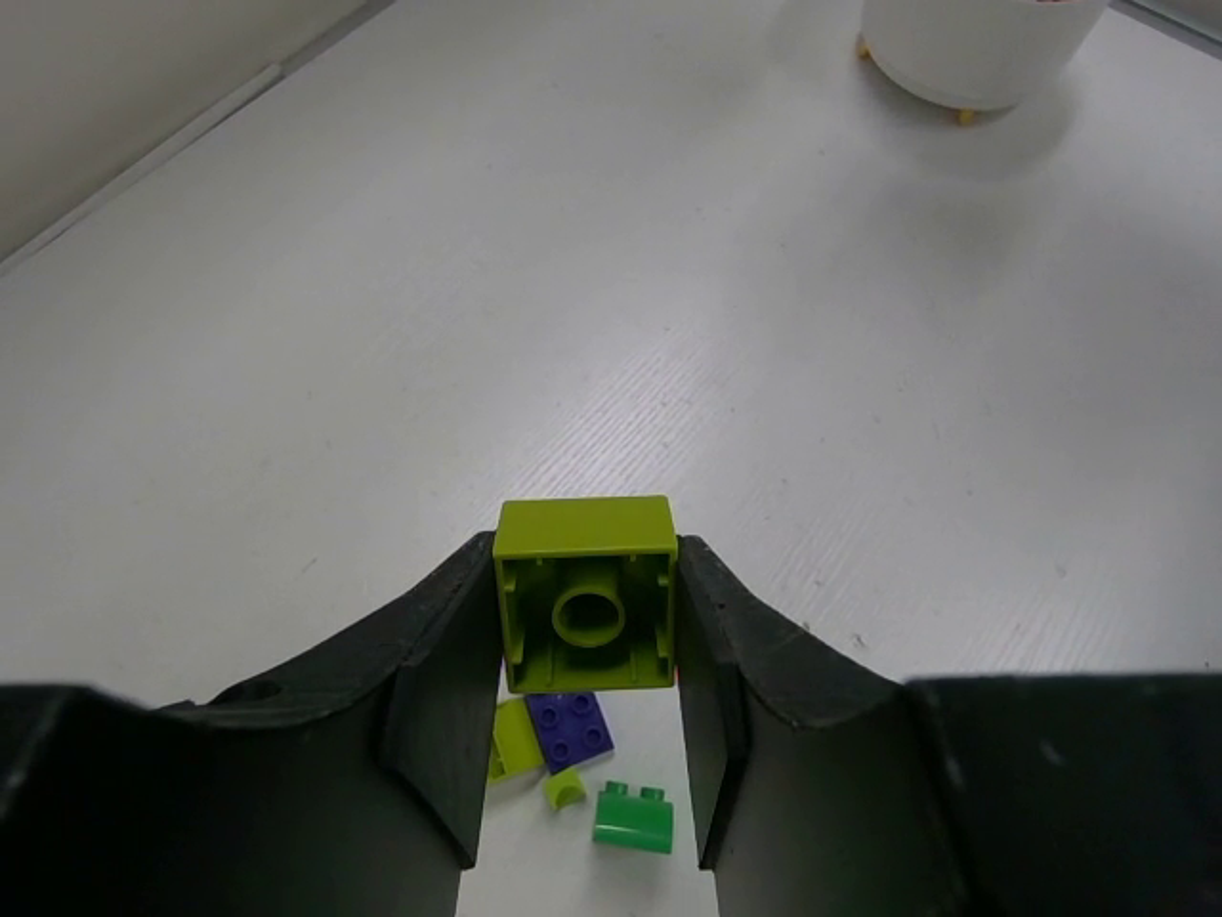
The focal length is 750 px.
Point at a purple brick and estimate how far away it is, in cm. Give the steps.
Position in the image: (569, 726)
Edge pixels: (537, 735), (600, 714)
Apparent size = √((600 − 537)² + (735 − 714)²) = 66 px
Actual size ≈ 3.0 cm
Depth = focal length × actual size ÷ apparent size = 750 × 3.0 ÷ 66 = 34.1 cm
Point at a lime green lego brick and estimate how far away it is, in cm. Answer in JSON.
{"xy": [516, 755], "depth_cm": 32.7}
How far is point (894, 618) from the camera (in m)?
0.378
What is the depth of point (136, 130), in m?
0.479
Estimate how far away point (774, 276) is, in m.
0.460
